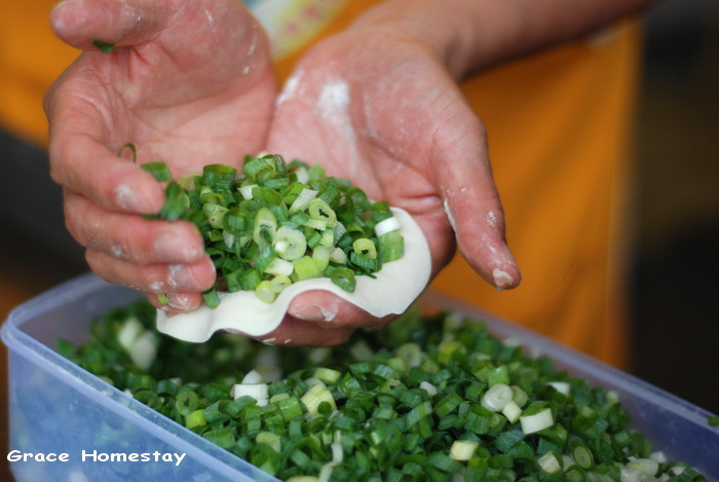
What depth would a depth sensor at the camera report for the pale dough wrapper @ (272, 314)? Answer in centimeters.

39.6 cm.

